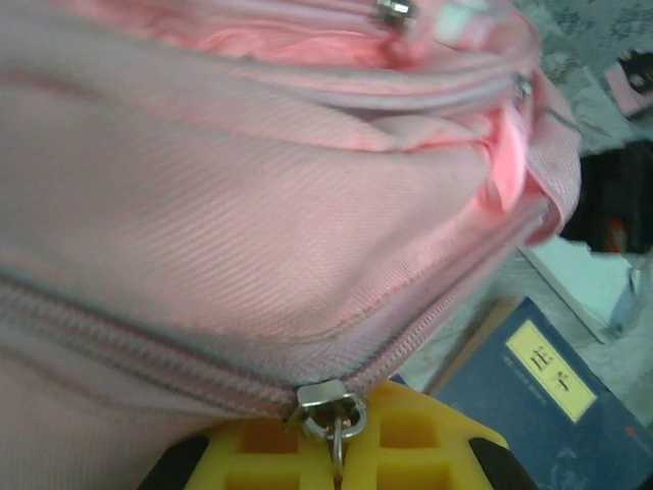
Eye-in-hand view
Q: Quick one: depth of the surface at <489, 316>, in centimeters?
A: about 36.5 centimeters
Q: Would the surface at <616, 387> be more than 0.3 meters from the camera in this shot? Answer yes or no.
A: yes
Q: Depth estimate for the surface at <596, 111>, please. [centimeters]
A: about 48.6 centimeters
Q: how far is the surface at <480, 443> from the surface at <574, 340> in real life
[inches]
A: about 15.7 inches
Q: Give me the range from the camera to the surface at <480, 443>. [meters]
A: about 0.062 meters
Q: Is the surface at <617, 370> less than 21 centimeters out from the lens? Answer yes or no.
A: no
